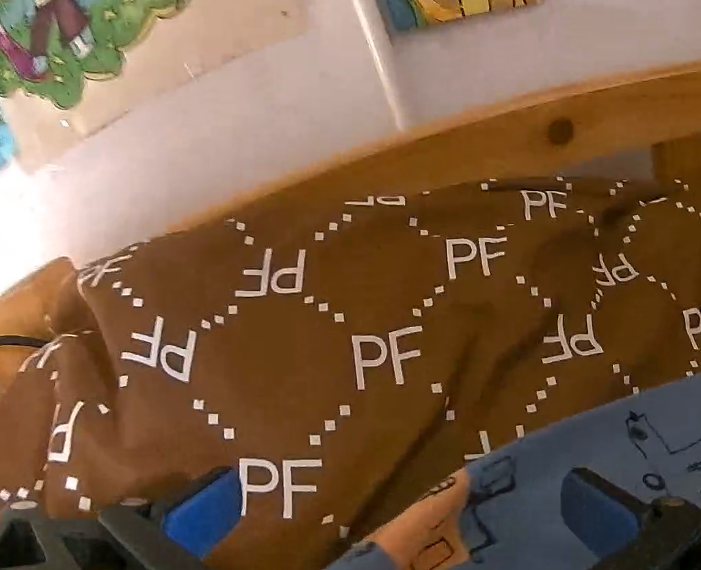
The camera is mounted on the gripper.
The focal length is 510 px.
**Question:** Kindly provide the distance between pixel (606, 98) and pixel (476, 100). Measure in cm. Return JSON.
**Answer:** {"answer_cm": 10.2}

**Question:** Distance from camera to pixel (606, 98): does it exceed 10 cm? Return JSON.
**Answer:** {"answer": true}

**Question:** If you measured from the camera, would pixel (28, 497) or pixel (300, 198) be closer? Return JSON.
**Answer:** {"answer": "pixel (28, 497)"}

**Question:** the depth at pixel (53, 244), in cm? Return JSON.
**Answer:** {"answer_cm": 40.0}

